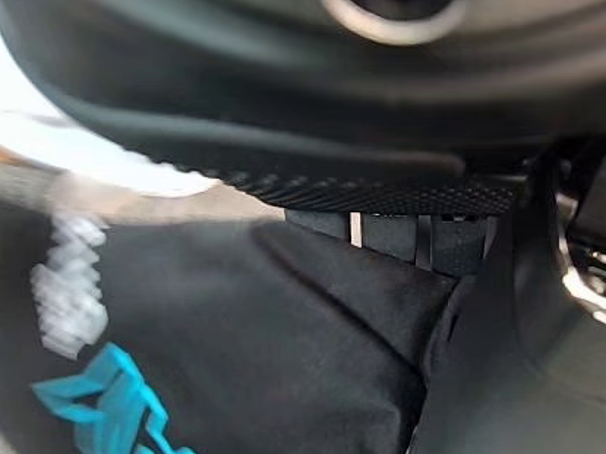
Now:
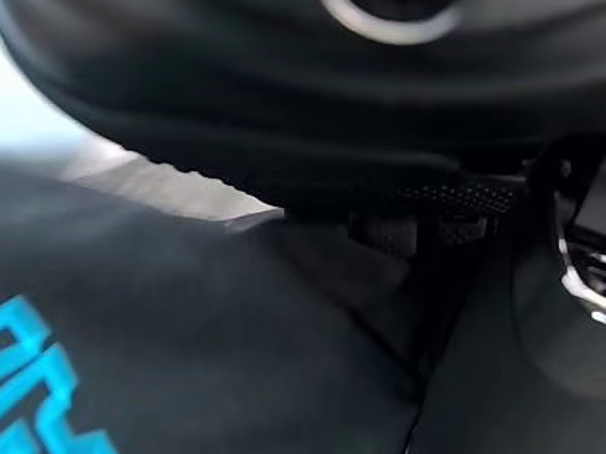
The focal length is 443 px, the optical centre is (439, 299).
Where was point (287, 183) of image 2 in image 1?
on the gripper
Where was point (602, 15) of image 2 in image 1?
on the gripper
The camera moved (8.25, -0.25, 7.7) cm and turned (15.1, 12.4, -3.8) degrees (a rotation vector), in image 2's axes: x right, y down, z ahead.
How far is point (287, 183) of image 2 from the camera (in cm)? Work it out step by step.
Match in image 1: it moves with the camera, so can't triangulate
Estimated depth: about 7.3 cm
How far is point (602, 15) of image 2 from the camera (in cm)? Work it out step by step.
Match in image 1: it moves with the camera, so can't triangulate
Estimated depth: about 4.3 cm
